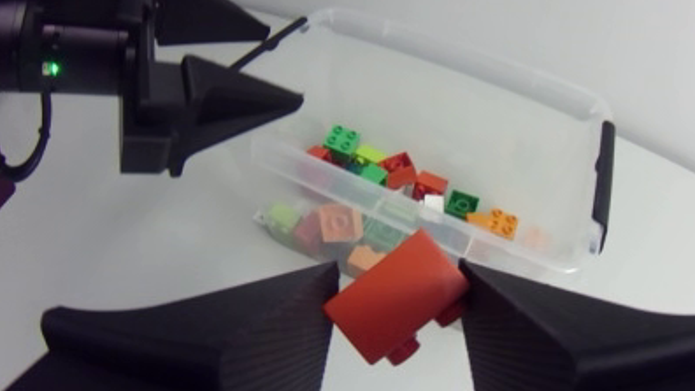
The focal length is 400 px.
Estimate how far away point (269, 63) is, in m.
0.309
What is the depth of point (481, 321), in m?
0.084
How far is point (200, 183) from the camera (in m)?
0.422
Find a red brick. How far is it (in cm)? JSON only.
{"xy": [386, 312], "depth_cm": 9.4}
